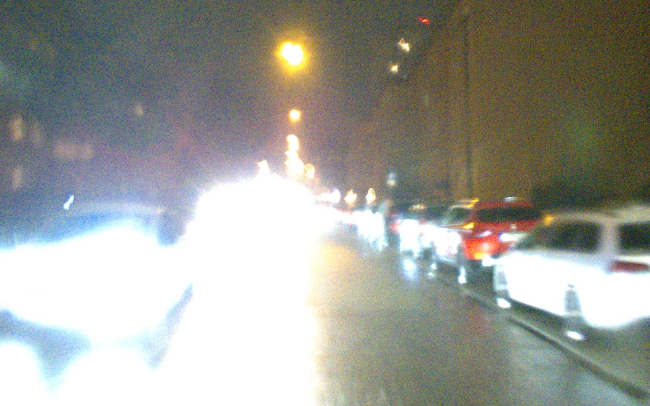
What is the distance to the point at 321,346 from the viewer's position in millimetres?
7124

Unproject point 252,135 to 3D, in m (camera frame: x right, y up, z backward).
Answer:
(-5.57, 4.94, -49.94)

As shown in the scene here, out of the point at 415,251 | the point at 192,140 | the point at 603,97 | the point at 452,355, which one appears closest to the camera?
the point at 452,355

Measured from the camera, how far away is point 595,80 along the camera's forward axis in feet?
135

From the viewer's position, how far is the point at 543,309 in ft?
28.3

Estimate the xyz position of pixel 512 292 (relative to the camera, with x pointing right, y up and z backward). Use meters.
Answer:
(2.81, -1.28, -9.61)

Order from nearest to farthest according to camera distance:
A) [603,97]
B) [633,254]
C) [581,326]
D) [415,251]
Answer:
1. [633,254]
2. [581,326]
3. [415,251]
4. [603,97]

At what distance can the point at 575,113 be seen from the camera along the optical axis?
41772mm

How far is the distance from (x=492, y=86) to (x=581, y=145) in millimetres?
6720

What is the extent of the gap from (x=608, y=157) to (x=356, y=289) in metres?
34.9

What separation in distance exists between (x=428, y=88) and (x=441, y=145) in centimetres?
841

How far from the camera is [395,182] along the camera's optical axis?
38.7 metres

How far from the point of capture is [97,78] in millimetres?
25759

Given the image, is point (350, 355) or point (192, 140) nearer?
point (350, 355)

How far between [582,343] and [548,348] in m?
0.39

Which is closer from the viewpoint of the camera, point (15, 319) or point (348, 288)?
point (15, 319)

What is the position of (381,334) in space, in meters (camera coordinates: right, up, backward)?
(0.69, -1.51, -7.80)

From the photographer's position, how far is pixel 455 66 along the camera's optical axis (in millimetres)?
49372

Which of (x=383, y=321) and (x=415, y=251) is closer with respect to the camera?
(x=383, y=321)

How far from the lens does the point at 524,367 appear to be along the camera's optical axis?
639 centimetres

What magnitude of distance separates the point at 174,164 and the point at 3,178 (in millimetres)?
15125

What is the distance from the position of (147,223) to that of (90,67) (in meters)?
18.1

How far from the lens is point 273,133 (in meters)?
49.8
